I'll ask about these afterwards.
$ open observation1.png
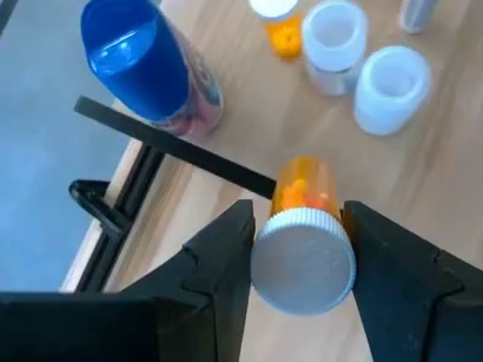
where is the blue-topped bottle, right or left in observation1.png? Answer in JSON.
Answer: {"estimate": "left"}
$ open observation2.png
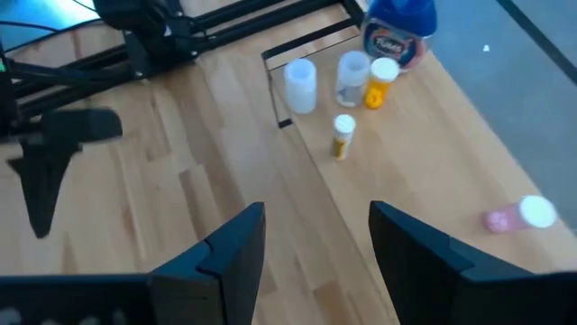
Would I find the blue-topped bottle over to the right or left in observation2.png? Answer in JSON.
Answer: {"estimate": "right"}
